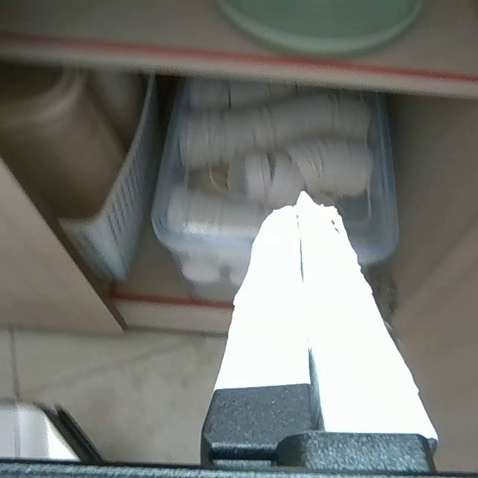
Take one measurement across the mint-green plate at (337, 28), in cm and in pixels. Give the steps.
True size ~ 14.9 cm
Endpoints: (241, 28), (407, 28)
Size in pixels = 407 - 241 = 166 px
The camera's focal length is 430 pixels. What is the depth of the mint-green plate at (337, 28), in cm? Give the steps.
Depth = focal length * true size / size in pixels = 430 * 14.9 / 166 = 38.6 cm
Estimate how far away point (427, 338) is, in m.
0.51
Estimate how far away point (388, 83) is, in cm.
38.4
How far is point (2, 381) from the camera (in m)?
0.71
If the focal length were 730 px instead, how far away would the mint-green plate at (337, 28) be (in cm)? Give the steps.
Depth = focal length * true size / size in pixels = 730 * 14.9 / 166 = 65.5 cm
